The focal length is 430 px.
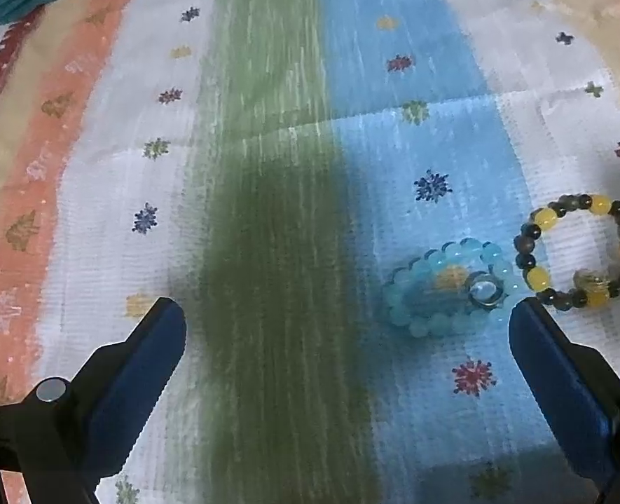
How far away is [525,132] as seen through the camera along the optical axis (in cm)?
25.4

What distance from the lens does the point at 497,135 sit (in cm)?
25.8

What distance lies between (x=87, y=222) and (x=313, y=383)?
19.8 cm

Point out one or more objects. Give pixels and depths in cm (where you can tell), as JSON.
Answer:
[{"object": "blue bead bracelet", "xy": [443, 289]}, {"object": "yellow-and-dark bead bracelet", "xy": [578, 252]}, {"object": "striped cloth", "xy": [269, 75], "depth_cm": 31.9}]

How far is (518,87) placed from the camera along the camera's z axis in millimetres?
269

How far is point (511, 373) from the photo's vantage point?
0.202 meters

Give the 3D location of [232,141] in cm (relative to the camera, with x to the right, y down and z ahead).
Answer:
(-5.6, -7.7, 29.6)

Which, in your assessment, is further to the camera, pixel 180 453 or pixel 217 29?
pixel 217 29

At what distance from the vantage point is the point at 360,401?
0.209 metres

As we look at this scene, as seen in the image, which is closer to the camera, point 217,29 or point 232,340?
point 232,340

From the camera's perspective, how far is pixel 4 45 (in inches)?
17.90

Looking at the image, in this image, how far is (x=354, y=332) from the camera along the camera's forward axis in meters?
0.226

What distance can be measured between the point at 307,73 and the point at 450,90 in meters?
0.111

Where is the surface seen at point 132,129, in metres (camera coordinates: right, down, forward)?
(-0.146, -0.094, 0.317)

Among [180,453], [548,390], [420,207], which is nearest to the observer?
[548,390]

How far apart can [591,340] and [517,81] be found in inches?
7.54

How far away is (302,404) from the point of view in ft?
0.696

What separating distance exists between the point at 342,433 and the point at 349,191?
14.3 cm
